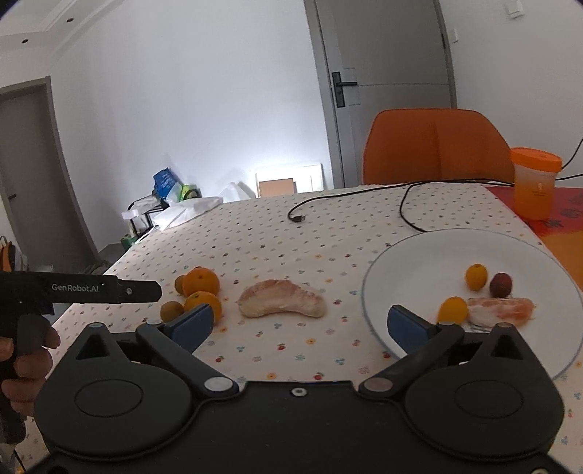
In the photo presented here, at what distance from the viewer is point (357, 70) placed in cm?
143.4

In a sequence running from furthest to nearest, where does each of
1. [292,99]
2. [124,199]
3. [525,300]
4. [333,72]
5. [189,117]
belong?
[124,199]
[189,117]
[292,99]
[333,72]
[525,300]

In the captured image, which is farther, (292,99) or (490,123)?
(292,99)

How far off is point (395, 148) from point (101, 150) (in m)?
2.475

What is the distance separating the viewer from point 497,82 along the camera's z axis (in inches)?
33.94

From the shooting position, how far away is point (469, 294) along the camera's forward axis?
225mm

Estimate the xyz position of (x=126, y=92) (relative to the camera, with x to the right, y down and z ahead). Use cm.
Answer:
(-141.8, -121.6, 164.5)

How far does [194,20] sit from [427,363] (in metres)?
2.204

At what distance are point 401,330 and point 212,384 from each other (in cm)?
8.2

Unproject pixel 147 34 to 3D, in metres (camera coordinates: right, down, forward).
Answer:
(-1.186, -1.604, 1.406)

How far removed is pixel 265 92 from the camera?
1591mm

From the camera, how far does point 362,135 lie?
64.13 inches

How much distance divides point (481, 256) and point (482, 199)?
24.6 cm

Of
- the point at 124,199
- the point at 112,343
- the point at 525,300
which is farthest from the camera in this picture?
the point at 124,199

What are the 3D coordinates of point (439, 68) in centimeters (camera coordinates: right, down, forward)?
(90.2, -110.9, 132.1)

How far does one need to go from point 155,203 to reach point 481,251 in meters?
2.130

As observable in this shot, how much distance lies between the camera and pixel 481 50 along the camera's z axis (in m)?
0.884

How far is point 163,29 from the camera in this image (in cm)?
138.8

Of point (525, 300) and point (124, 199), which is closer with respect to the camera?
point (525, 300)

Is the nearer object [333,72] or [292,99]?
[333,72]

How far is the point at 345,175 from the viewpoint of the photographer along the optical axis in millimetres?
1771

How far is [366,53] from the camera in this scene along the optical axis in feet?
4.490

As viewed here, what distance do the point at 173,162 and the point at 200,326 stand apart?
83.88 inches
